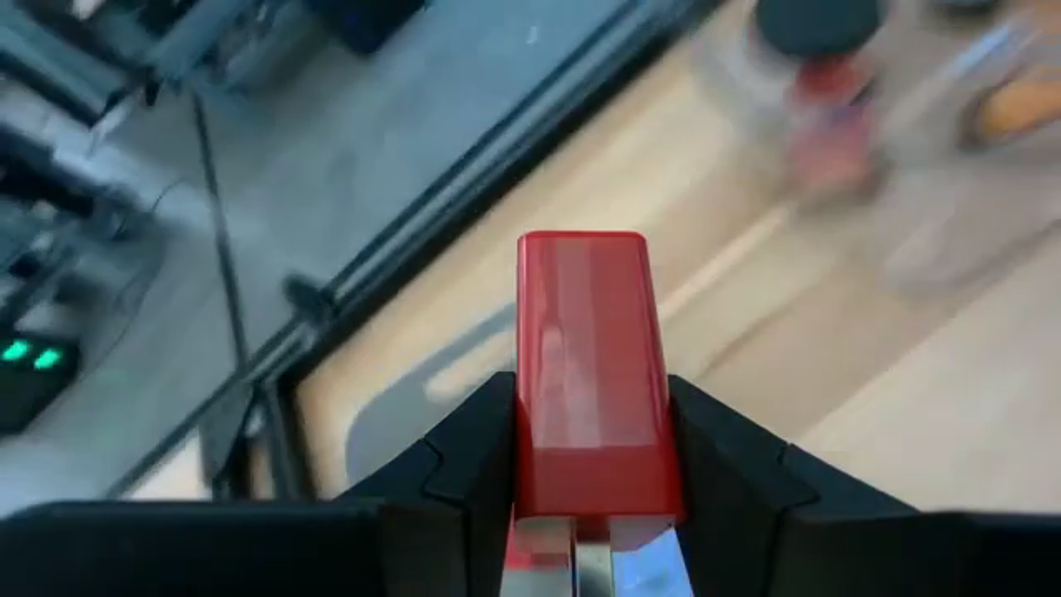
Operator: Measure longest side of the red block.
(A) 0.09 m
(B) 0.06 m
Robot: (B)
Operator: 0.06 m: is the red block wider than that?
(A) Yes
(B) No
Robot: (B)
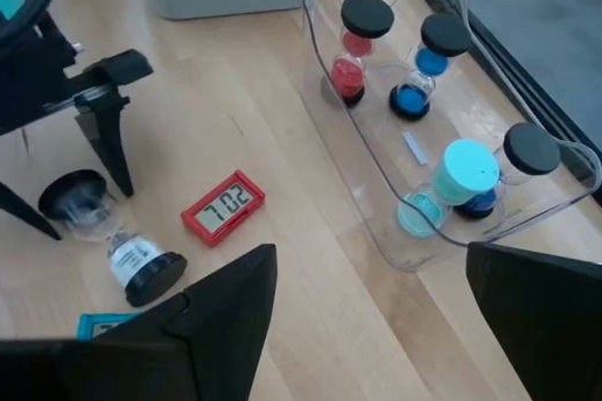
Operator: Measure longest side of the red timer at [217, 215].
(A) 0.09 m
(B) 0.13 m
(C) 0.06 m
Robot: (C)
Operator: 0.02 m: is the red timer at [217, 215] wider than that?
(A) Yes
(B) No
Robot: (A)
